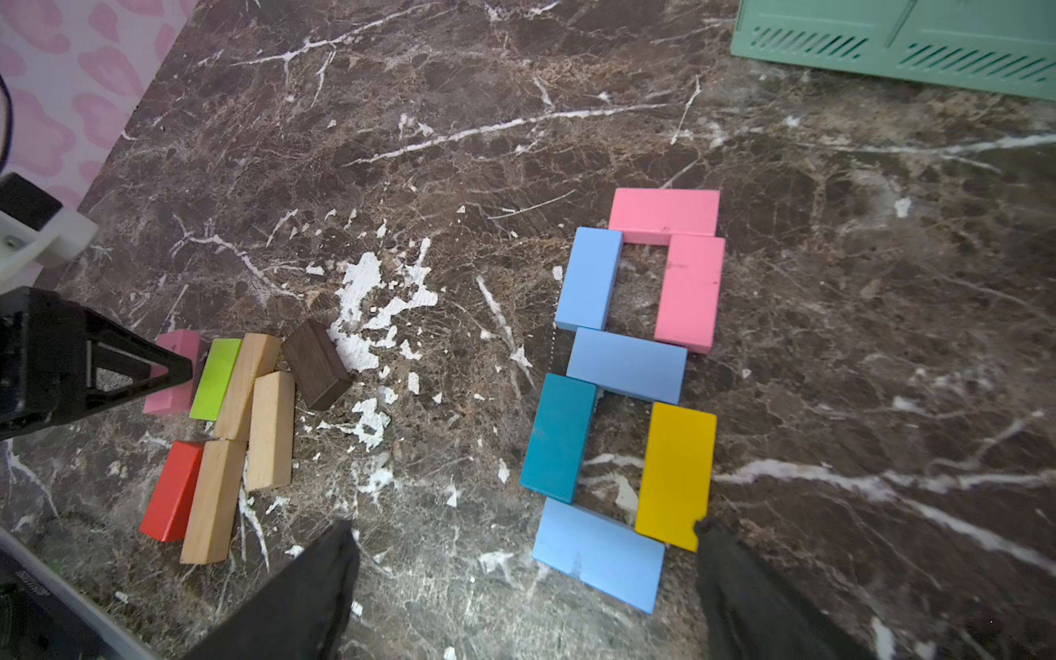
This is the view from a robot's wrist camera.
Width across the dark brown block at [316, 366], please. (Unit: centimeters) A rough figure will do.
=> 3 cm
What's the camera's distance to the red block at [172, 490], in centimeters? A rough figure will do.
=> It's 27 cm away.
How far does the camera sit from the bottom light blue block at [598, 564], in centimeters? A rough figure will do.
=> Around 18 cm.
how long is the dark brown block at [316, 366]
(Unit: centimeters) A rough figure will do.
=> 6 cm.
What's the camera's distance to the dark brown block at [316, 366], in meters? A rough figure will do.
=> The camera is 0.26 m from the dark brown block at [316, 366].
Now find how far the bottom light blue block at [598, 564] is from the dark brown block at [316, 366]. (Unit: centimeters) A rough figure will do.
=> Around 22 cm.
